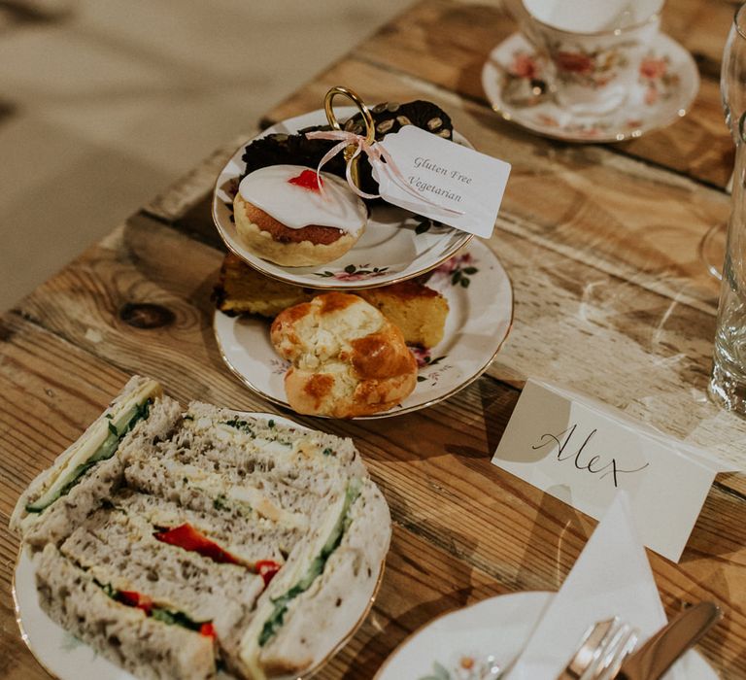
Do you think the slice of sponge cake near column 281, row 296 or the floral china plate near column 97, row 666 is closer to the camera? The floral china plate
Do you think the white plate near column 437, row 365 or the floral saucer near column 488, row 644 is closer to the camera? The floral saucer
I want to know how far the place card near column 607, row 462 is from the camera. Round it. About 65 cm
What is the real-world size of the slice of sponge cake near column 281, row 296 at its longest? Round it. About 14 cm
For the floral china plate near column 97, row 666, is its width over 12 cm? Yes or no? Yes
